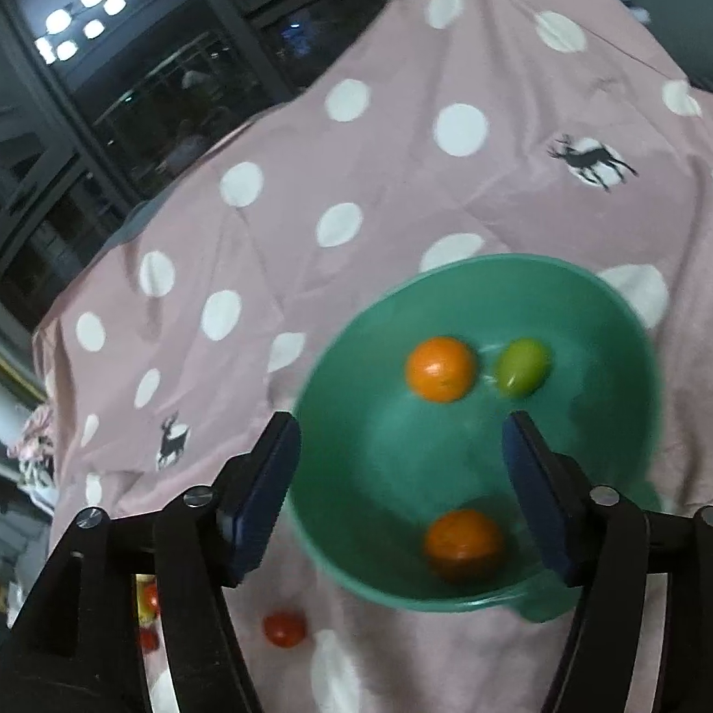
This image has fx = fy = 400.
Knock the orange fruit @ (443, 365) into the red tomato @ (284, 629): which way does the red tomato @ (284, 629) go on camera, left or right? left
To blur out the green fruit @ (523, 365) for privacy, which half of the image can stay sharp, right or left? left
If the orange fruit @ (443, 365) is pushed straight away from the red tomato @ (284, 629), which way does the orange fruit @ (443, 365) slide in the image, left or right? right
